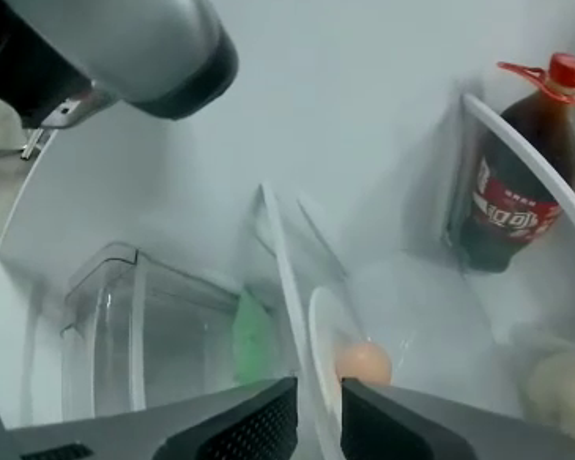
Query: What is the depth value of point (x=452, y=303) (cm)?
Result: 31.3
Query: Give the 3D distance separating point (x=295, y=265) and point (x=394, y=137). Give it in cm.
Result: 21.5
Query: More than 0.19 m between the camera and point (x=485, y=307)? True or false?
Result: True
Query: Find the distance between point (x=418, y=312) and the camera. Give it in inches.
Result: 13.1
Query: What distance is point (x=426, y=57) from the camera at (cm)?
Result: 14.4
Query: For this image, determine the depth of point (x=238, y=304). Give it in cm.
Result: 36.4
